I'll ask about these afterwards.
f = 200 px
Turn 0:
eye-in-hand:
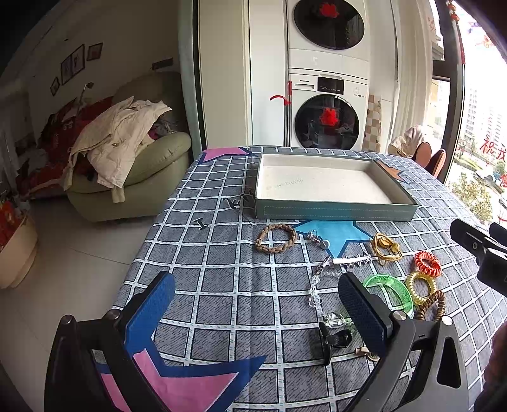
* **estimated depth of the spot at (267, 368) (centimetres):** 13
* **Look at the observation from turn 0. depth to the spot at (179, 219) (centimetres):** 31
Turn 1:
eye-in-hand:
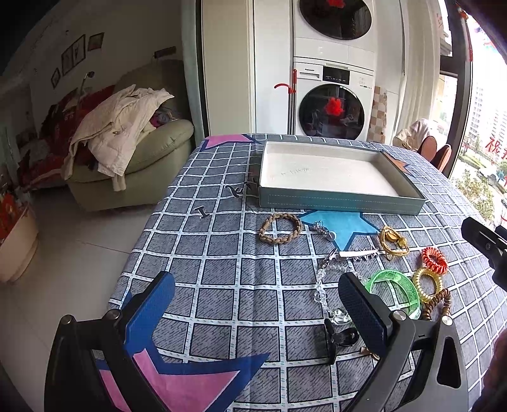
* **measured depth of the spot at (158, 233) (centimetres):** 25
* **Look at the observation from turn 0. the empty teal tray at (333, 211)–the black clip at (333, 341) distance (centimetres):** 19
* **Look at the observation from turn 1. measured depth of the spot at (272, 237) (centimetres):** 24
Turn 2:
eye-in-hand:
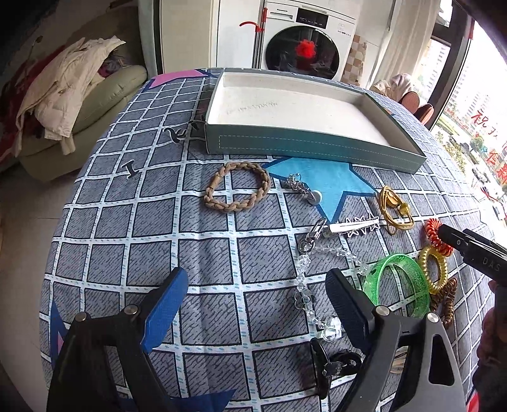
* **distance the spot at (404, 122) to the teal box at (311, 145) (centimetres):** 40
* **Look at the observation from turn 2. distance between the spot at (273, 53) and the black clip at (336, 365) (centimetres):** 138
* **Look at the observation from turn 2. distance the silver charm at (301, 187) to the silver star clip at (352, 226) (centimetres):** 5
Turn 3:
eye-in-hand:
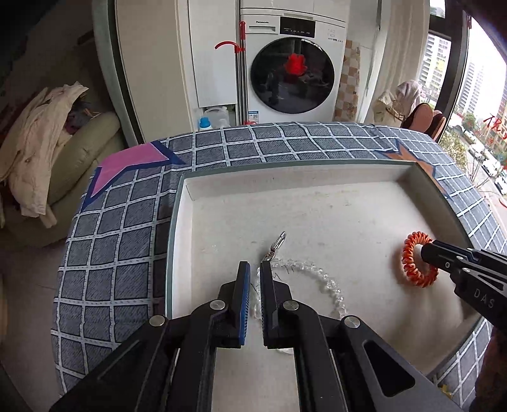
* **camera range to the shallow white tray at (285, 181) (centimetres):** 19
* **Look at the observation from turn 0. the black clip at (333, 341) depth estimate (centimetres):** 14
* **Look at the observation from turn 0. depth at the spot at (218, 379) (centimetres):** 12
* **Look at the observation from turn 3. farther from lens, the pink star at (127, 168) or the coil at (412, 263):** pink star
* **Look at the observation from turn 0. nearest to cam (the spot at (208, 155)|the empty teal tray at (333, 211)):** empty teal tray at (333, 211)
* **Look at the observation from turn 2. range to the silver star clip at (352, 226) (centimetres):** 15
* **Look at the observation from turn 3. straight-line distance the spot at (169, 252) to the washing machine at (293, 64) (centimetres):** 113
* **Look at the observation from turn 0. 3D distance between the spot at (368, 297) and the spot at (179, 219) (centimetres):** 30
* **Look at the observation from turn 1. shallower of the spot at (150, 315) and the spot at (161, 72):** spot at (150, 315)
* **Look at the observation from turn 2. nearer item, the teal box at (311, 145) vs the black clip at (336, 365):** black clip
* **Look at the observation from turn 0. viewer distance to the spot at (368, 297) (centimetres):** 7
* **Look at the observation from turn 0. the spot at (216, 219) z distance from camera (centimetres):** 30
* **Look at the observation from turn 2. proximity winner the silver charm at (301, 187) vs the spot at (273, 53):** silver charm at (301, 187)
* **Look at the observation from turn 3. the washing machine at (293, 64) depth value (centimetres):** 81
